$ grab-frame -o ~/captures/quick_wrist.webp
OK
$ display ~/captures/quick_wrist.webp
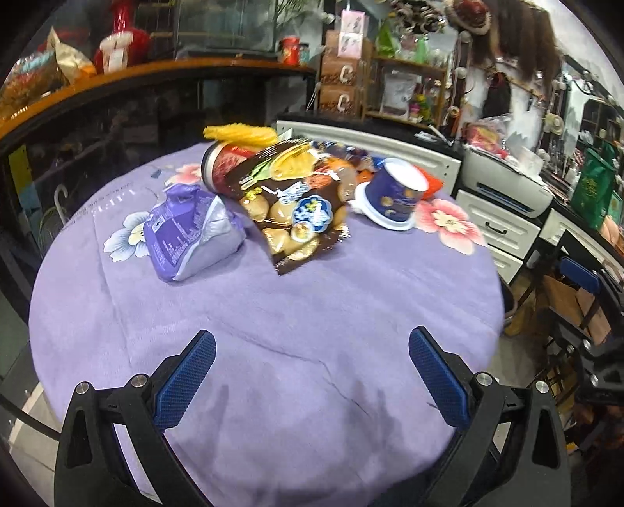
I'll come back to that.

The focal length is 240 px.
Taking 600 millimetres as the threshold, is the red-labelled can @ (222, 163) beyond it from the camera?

no

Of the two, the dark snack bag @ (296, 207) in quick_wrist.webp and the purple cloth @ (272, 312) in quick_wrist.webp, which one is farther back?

the dark snack bag

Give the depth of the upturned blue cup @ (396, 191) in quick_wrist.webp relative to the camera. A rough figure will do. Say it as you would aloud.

two hundred sixty-three millimetres

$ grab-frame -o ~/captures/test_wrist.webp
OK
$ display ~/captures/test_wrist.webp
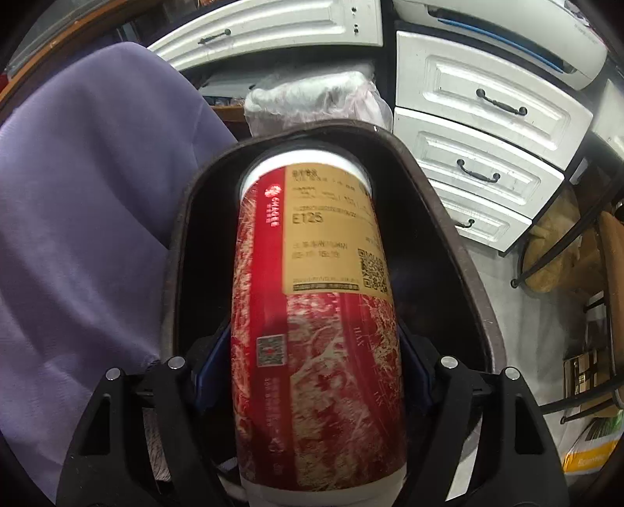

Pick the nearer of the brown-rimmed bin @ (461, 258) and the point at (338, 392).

the point at (338, 392)

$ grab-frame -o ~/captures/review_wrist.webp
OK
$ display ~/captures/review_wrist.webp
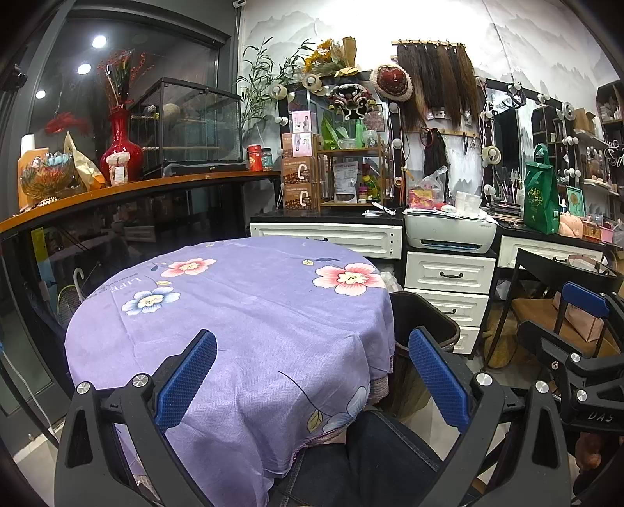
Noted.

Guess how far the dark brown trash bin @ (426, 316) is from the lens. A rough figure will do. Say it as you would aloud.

six hundred eighty-eight millimetres

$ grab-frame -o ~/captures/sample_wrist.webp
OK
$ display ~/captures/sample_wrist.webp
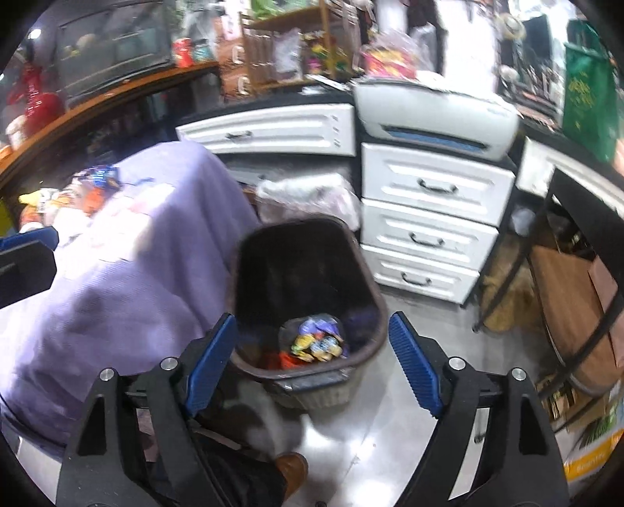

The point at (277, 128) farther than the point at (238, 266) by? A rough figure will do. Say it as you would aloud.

two hundred seventy-four millimetres

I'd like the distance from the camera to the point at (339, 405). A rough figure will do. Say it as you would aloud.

six hundred forty millimetres

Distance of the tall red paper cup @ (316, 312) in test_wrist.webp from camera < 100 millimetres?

yes

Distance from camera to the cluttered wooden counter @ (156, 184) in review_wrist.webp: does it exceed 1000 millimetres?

no

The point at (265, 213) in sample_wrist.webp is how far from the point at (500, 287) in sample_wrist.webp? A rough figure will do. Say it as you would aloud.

eight hundred fifty-five millimetres

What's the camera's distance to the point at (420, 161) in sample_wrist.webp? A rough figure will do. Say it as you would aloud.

five hundred forty-six millimetres

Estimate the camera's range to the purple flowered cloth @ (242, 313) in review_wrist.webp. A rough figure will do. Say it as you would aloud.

three hundred eighty-two millimetres

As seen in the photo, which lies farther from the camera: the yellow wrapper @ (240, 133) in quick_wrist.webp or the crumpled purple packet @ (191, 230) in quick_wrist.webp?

the yellow wrapper

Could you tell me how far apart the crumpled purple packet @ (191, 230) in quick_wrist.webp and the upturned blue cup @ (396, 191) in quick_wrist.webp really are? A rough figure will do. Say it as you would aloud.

two hundred twenty-nine millimetres

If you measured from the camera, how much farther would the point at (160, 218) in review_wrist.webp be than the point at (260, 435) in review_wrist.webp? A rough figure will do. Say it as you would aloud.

one thousand seven hundred six millimetres

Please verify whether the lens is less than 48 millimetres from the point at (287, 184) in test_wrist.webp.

no

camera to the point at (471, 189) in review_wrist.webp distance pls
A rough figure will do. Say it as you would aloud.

one thousand one hundred twenty-six millimetres

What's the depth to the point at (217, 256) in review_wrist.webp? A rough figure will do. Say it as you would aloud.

seven hundred seven millimetres

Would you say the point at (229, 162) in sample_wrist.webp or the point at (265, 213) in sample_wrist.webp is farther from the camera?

the point at (229, 162) in sample_wrist.webp

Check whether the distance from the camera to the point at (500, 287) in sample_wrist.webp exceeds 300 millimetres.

yes

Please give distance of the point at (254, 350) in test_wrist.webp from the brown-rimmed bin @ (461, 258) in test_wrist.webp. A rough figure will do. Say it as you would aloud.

one hundred twenty-nine millimetres

